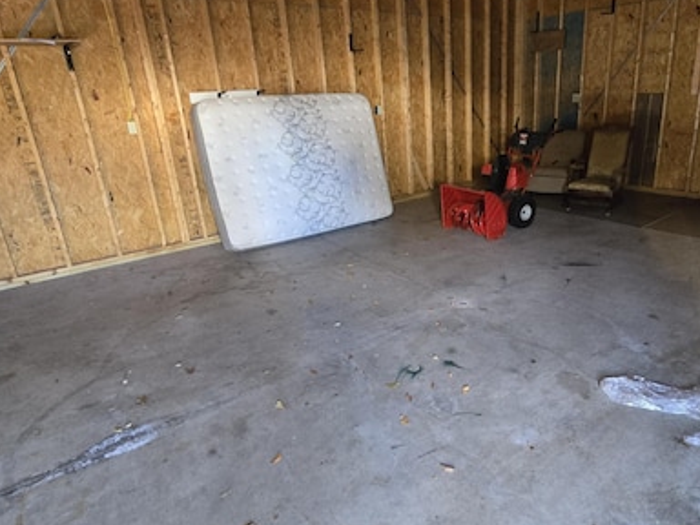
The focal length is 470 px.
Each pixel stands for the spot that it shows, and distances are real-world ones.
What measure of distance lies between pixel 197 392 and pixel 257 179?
2.71 m

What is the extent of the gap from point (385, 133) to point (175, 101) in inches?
99.9

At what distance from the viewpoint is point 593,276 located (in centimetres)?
349

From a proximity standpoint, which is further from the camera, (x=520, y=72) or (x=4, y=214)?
(x=520, y=72)

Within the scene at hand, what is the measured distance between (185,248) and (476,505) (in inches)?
169

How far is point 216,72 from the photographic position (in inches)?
199

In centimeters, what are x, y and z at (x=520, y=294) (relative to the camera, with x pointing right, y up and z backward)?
(130, -24, -334)

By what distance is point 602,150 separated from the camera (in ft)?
18.0

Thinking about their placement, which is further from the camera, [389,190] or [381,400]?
[389,190]

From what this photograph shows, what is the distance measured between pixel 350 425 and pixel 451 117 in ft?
18.1

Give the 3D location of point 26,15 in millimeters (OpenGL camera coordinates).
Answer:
(-2642, 2086, -4349)

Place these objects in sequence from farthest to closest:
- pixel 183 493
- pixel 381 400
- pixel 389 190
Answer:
pixel 389 190 > pixel 381 400 > pixel 183 493

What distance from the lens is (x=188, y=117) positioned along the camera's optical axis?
503 cm

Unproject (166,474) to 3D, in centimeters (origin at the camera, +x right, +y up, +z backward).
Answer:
(-73, -88, -213)

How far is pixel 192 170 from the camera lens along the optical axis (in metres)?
5.20

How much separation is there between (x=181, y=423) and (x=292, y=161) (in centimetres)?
320

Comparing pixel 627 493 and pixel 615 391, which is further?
pixel 615 391

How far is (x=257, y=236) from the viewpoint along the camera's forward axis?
4.93 m

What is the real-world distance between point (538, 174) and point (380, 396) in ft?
14.4

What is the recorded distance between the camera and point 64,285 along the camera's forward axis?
15.0ft

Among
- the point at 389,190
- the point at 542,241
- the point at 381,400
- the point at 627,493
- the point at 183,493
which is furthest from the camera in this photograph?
the point at 389,190

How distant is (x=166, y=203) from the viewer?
517 cm

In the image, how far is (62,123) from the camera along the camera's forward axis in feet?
15.1
